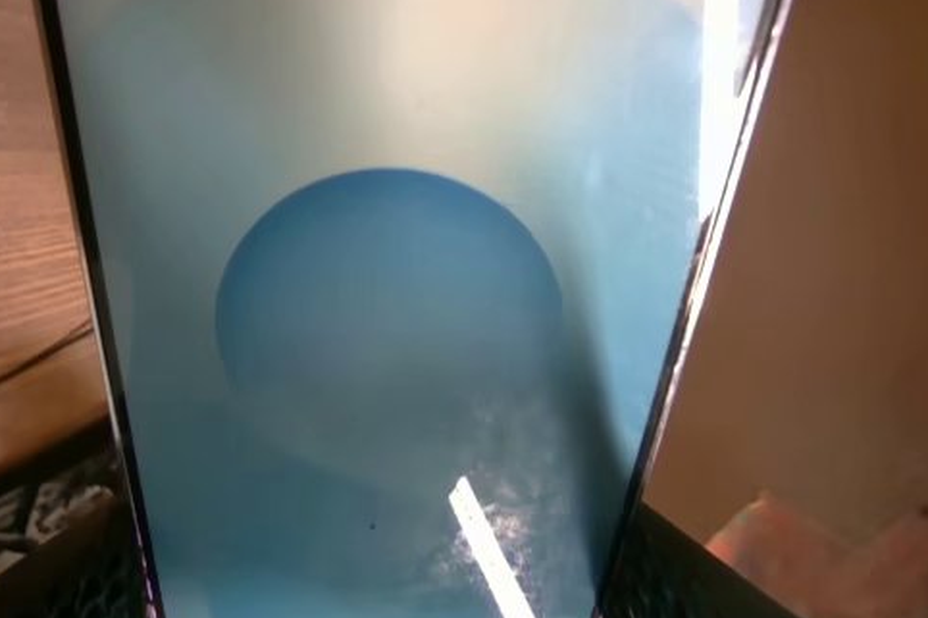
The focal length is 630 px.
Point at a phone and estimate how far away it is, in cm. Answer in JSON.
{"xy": [405, 149], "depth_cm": 6.6}
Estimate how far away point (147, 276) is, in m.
0.07
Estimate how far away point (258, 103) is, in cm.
6.4
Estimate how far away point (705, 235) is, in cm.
6.9
